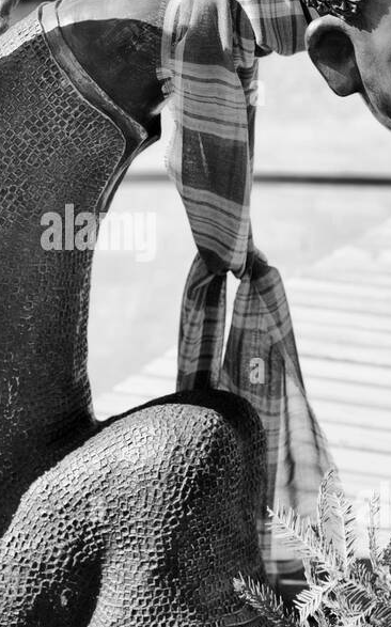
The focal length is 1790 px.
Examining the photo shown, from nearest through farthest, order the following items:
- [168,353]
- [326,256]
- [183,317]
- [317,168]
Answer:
[183,317] → [168,353] → [326,256] → [317,168]

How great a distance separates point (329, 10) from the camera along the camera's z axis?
2.39m

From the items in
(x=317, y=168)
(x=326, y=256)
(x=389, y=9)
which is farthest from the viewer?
(x=317, y=168)

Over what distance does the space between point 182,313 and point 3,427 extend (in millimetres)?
359

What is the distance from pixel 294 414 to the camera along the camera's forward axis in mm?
2862

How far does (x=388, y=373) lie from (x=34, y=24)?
1800 mm

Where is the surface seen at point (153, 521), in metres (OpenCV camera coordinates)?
(-0.06, 0.30, 2.56)

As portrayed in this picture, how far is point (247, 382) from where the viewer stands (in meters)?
2.83

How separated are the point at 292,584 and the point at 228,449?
0.46 m

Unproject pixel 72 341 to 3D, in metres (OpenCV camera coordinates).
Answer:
(-0.19, 0.04, 2.68)

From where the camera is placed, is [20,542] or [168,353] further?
[168,353]

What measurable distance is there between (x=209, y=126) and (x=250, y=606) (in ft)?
2.32

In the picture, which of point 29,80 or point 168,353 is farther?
point 168,353

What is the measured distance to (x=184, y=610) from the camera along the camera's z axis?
2591 mm

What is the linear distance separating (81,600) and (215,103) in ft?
2.49

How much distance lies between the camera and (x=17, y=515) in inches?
104

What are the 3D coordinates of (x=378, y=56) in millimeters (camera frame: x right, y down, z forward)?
(242, -341, 2373)

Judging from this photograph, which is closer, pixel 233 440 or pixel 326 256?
pixel 233 440

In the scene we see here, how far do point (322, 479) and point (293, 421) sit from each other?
109 millimetres

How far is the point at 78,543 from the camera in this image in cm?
261

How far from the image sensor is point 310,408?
2.86 metres

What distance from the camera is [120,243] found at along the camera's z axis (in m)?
6.13

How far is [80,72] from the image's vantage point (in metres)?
2.55
